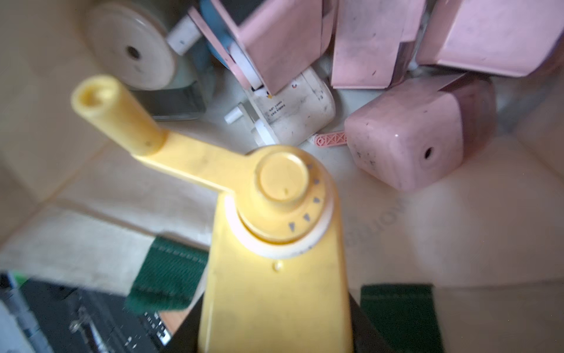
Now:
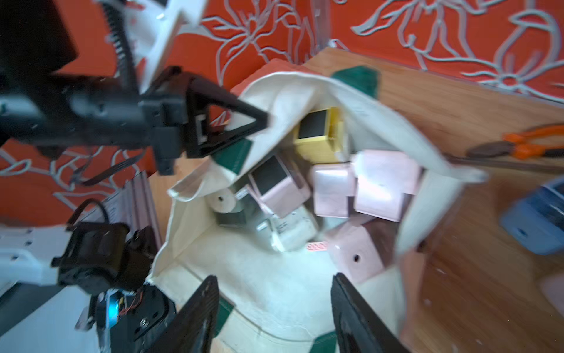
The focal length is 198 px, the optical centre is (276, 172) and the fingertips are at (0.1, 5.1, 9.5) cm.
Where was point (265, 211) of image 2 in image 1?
[241, 81]
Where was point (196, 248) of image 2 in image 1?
[106, 169]
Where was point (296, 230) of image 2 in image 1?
[301, 115]
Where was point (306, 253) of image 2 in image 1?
[316, 151]
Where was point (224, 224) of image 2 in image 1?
[161, 116]
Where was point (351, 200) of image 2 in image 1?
[406, 50]
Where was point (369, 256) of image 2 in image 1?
[450, 147]
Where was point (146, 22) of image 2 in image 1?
out of view
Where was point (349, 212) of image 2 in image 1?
[394, 77]
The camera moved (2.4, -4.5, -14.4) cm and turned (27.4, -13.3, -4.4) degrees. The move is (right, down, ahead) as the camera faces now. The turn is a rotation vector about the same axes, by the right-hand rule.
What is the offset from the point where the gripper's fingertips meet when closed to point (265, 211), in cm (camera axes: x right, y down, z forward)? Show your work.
In image 1: (241, 81)
Lens distortion: small, but non-square pixels can throw off triangulation
Depth by eye ≈ 28.3 cm
Right of the camera ≈ -1.6 cm
Down from the camera ≈ 5.2 cm
From the fingertips = (right, down, depth) − fingertips = (-1.6, 5.2, 28.3) − (0.1, 5.1, 9.5) = (-1.7, 0.1, 18.8) cm
Is that point where the fingertips would close? no
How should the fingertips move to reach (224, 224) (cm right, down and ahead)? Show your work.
In image 1: (161, 116)
Lens distortion: small, but non-square pixels can throw off triangulation
Depth by eye ≈ 32.8 cm
Right of the camera ≈ -8.6 cm
Down from the camera ≈ 8.0 cm
From the fingertips = (right, down, depth) − fingertips = (-8.6, 8.0, 32.8) − (0.1, 5.1, 9.5) = (-8.7, 2.9, 23.3) cm
Is that point where the fingertips would close? no
